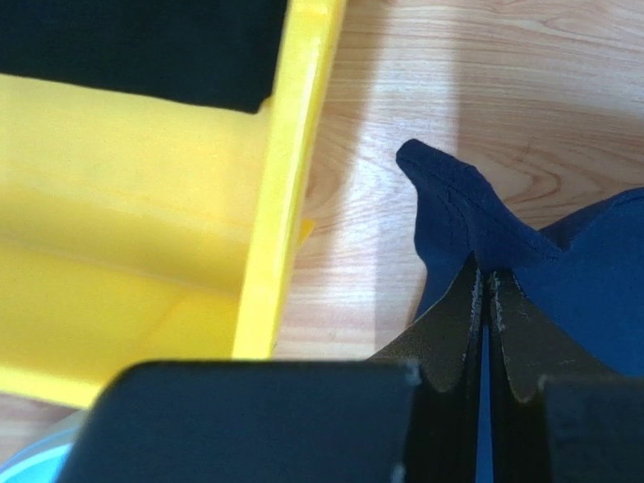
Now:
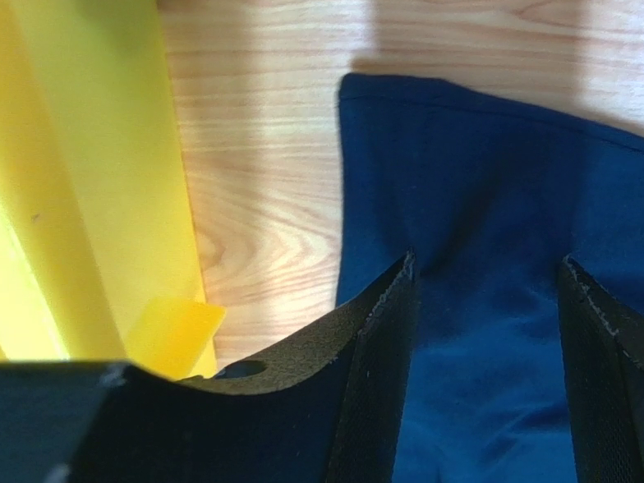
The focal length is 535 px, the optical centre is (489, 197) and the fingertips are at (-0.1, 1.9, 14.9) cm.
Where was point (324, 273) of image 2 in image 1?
[387, 207]
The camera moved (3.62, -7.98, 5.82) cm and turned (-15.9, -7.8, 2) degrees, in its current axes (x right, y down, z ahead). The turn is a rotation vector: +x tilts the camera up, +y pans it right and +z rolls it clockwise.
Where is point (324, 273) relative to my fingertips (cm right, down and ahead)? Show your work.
In image 1: (387, 207)
Lens distortion: small
With the camera's turn undone = (387, 207) rotated by (15.9, 7.8, -2) degrees = (457, 59)
Shift in y = 59 - 273 = -214 px
Pixels from centre = 59 - 197 = -138 px
Depth = (focal length * move down - pixels from centre * move ahead) / shift = (535 * (-7.98) - (-138) * 5.82) / (-214) = (-4269.3 - (-803.16)) / (-214) = -3466.14 / (-214) = 16.2 cm
Right of the camera = (x - centre x) * depth / focal length = (324 - 489) * 16.2 / 535 = -5.0 cm
Down from the camera = (y - centre y) * depth / focal length = (273 - 197) * 16.2 / 535 = 2.3 cm
From the fingertips = (right, down, depth) - fingertips = (-5.0, 2.3, 16.2) - (-0.1, 1.9, 14.9) = (-4.9, 0.4, 1.3) cm
Is that point where the fingertips would close? maybe
